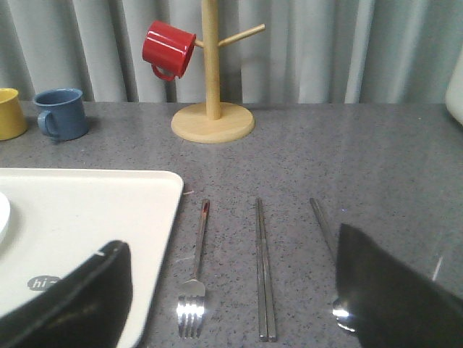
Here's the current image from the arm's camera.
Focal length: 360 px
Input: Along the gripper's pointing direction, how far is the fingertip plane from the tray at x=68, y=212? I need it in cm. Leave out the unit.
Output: 29.1
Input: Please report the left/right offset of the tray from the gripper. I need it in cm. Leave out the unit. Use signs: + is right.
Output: -20.2
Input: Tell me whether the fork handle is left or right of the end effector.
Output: left
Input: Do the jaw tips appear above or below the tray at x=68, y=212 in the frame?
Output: below
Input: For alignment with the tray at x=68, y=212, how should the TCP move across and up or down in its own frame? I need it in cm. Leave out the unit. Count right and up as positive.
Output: -20.2, -13.6
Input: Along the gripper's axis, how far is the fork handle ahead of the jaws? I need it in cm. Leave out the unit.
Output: 29.3
